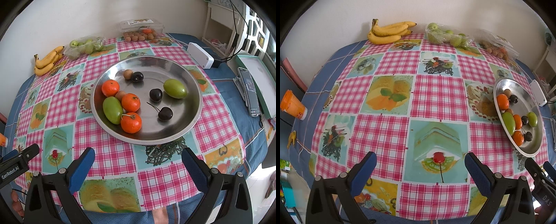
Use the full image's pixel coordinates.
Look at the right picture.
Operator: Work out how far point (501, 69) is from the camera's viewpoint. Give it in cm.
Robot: Estimated at 27.5 centimetres.
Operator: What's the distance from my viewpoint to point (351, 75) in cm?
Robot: 27.6 centimetres or so.
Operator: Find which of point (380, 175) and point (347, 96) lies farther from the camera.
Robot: Point (347, 96), I'd say.
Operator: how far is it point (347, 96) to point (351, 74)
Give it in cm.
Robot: It comes to 9.8 centimetres.
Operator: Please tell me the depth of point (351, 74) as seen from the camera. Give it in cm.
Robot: 27.7 centimetres from the camera.
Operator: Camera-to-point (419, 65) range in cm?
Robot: Roughly 27.4 centimetres.
